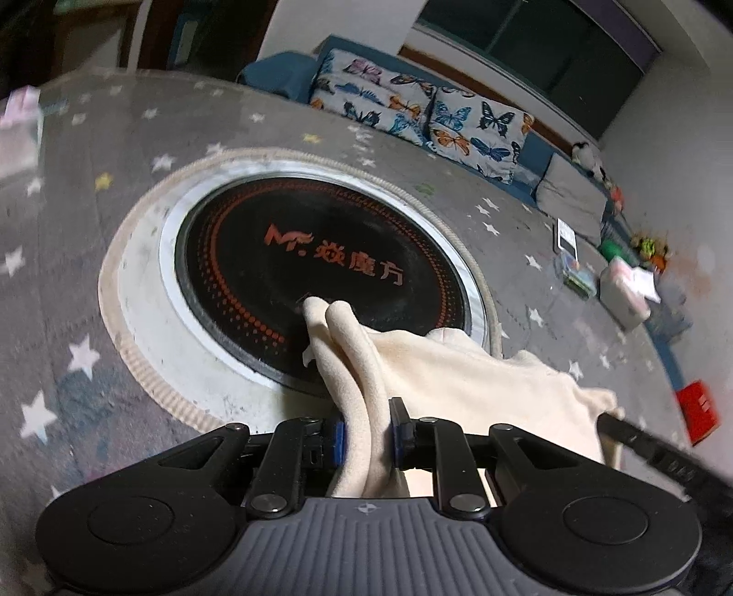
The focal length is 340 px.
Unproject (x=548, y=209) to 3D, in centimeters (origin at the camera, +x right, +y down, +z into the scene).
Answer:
(114.9, -72.0, 187.9)

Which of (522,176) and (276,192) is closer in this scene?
(276,192)

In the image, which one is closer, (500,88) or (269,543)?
(269,543)

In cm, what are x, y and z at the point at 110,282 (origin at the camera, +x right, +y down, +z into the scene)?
(-15.5, -2.4, 16.0)

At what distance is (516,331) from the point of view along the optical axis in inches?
11.40

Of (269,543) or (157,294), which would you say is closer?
(269,543)

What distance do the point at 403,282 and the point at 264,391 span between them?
14.9 cm

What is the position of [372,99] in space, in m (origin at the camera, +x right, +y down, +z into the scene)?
(0.019, -1.120, 1.454)

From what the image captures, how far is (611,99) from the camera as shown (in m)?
2.024

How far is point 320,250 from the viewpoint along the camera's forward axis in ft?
0.839

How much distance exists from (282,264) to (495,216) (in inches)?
13.47

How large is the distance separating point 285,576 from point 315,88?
5.928 ft

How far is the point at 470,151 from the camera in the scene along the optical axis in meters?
1.683

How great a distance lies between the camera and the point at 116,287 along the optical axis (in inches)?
6.34

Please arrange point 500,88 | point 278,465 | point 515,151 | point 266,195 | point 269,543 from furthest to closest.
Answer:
point 500,88
point 515,151
point 266,195
point 278,465
point 269,543

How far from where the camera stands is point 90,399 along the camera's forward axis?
120 millimetres

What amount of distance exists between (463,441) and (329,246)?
0.205 metres

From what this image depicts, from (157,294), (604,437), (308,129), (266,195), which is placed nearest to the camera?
(157,294)

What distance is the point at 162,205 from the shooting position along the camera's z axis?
0.705 ft

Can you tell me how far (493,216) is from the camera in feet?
1.441

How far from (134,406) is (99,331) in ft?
0.164

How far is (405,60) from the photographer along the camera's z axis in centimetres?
159.2

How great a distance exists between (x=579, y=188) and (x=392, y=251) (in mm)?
2285
